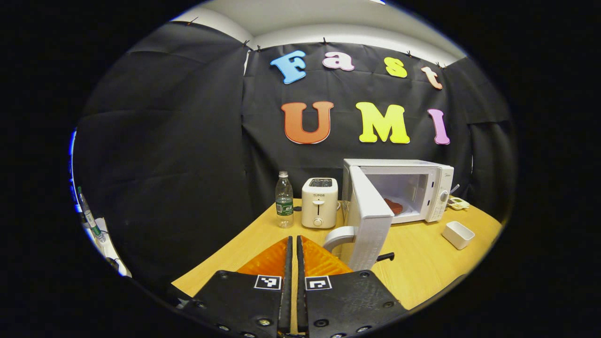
**Question:** I need to know which is nearer the camera, point (323, 85) or point (298, 208).
A) point (323, 85)
B) point (298, 208)
**Answer:** B) point (298, 208)

**Question:** What's the distance from my viewpoint to point (254, 173)?
A) 1703mm
B) 888mm
**Answer:** B) 888mm

**Question:** How far back from the lens is point (182, 107)?
A) 883mm
B) 489mm
**Answer:** B) 489mm

**Question:** Which has the larger depth value, point (378, 218) or point (212, 156)?
A) point (378, 218)
B) point (212, 156)
**Answer:** B) point (212, 156)

**Question:** Depth of point (324, 106) from the viewer?
A) 2630mm
B) 1446mm
C) 795mm
**Answer:** C) 795mm

